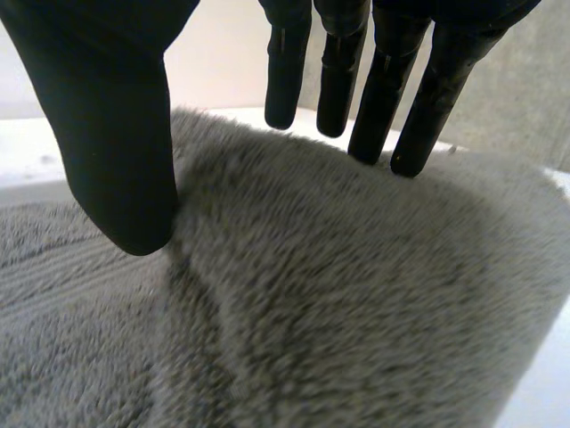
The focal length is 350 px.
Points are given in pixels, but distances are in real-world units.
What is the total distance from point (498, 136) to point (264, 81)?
48.8 centimetres

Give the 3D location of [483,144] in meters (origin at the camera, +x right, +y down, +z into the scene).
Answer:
(0.333, -0.109, 0.577)

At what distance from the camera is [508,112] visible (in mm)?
541

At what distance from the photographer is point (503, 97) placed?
0.541 metres

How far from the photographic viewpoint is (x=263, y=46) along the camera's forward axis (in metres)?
0.763

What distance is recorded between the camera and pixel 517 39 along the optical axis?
1.683 feet

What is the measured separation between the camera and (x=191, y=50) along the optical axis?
659 mm

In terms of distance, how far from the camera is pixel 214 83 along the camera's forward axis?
0.714m

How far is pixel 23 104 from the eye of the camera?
1.737ft

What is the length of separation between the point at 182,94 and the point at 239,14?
0.659 ft

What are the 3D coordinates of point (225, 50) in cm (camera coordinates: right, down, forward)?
(-11.3, -32.5, 70.7)

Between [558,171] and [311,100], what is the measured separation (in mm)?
507

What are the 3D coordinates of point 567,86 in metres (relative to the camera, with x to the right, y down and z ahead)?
(0.397, -0.174, 0.483)

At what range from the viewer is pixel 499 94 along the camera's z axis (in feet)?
1.786

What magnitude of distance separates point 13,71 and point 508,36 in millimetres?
733

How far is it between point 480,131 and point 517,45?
5.13 inches

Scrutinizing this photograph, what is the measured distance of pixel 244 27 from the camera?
0.718m
